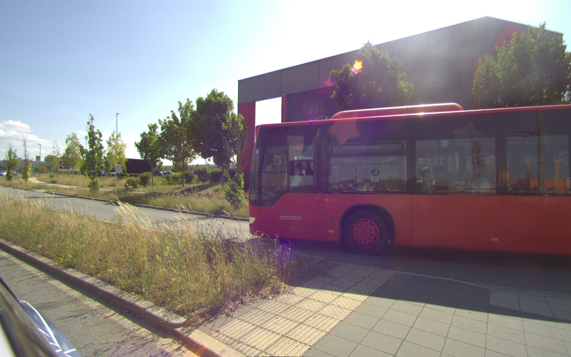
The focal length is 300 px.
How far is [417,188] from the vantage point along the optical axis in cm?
644

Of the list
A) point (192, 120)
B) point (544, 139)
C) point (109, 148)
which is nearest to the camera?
point (544, 139)

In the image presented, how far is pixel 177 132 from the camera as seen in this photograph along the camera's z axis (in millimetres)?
27904

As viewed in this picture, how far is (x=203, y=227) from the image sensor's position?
33.4 feet

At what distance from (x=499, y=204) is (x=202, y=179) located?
31.1 metres

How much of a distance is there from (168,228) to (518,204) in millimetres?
8948

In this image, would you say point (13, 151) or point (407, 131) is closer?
point (407, 131)

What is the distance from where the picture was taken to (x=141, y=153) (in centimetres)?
3022

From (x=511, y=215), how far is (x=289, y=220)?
4009mm

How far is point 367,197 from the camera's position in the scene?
5907mm

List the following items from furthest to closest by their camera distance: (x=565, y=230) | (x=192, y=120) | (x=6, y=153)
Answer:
(x=6, y=153), (x=192, y=120), (x=565, y=230)

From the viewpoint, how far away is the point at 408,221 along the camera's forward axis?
5.68 meters

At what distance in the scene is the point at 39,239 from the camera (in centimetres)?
576

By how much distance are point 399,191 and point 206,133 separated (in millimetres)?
18668

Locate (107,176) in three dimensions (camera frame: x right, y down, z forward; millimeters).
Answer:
(-32890, -140, 56176)

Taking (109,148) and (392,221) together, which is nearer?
(392,221)

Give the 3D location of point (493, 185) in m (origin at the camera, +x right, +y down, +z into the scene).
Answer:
(4.24, 0.16, 5.92)

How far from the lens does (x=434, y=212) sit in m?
5.54

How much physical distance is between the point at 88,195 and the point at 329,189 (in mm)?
21380

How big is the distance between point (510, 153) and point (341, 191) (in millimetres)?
4674

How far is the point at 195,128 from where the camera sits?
887 inches

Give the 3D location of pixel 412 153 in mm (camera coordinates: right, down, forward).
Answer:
(3540, -639, 8025)

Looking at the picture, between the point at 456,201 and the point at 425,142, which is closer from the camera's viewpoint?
the point at 456,201
